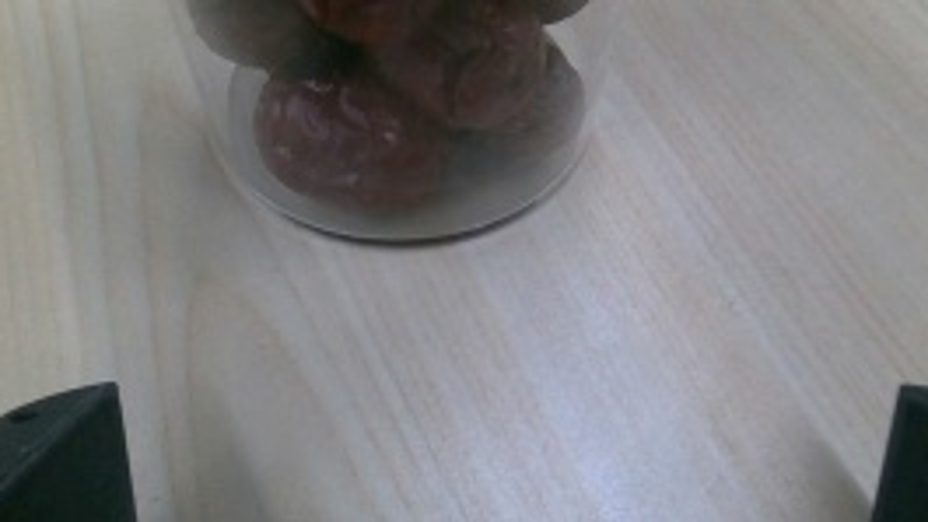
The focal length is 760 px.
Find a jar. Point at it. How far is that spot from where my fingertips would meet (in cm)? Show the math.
Where the fingertips would meet: pixel (492, 422), depth ~ 11.2 cm
Jar: pixel (400, 64), depth ~ 9.3 cm
Ahead = object depth - fingertip depth = 9.3 - 11.2 = -1.9 cm
Right of the fingertips ~ -1.3 cm
Down from the fingertips ~ -4.5 cm
Total distance = sqrt(ahead**2 + right**2 + down**2) = sqrt((-1.9)**2 + (-1.3)**2 + (-4.5)**2) = 5.1 cm
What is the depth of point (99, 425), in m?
0.078
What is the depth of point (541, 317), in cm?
11.1
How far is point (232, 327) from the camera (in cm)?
11.1
